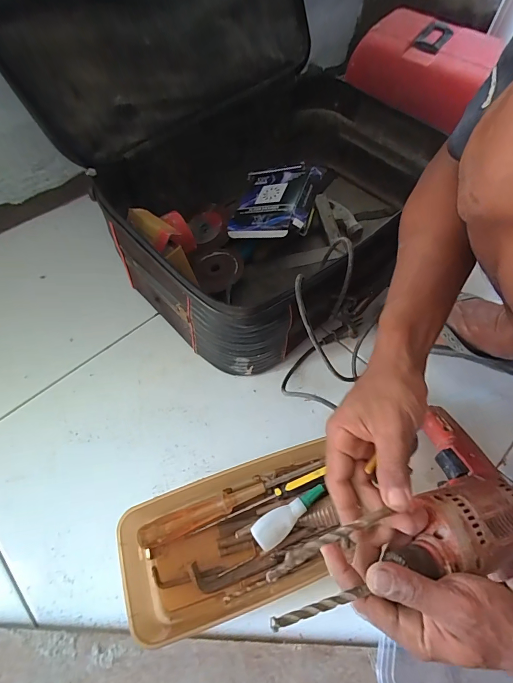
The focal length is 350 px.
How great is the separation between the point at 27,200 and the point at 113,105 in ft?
0.978

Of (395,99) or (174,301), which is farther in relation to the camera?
(395,99)

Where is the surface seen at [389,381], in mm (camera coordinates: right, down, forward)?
(112, 34, 297)

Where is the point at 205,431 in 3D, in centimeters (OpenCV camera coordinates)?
(-6.8, 12.1, 47.0)

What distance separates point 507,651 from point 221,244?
1.852 feet

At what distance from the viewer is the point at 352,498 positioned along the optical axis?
0.962 feet

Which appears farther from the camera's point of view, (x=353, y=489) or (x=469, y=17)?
(x=469, y=17)

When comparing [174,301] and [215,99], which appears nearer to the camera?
[174,301]

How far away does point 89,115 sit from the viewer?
454 millimetres

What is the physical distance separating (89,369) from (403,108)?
692 millimetres

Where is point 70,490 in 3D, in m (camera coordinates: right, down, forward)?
(-0.228, 0.182, 0.429)

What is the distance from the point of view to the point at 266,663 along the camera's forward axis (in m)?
0.339

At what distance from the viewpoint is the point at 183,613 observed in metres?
0.366

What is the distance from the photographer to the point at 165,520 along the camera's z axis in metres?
0.386

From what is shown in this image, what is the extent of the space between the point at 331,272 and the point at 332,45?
0.864m

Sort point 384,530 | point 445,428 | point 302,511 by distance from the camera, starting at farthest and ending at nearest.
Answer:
point 445,428 → point 302,511 → point 384,530

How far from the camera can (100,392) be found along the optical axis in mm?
497

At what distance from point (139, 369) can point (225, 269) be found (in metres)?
0.204

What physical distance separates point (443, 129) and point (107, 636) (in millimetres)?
864

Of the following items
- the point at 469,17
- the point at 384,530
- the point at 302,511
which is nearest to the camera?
the point at 384,530

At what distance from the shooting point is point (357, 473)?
0.999 ft

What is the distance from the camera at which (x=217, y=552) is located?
15.45 inches

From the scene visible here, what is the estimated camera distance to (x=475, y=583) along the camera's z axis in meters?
0.248
